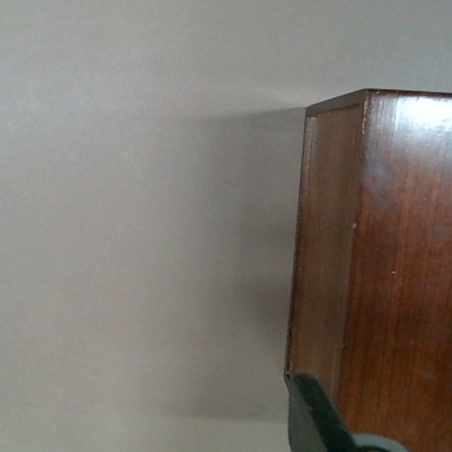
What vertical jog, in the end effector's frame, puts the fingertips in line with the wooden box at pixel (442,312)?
down 0.053 m
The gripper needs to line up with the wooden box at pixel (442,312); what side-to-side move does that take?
right 0.243 m
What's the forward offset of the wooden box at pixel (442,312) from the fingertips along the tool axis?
approx. 0.271 m
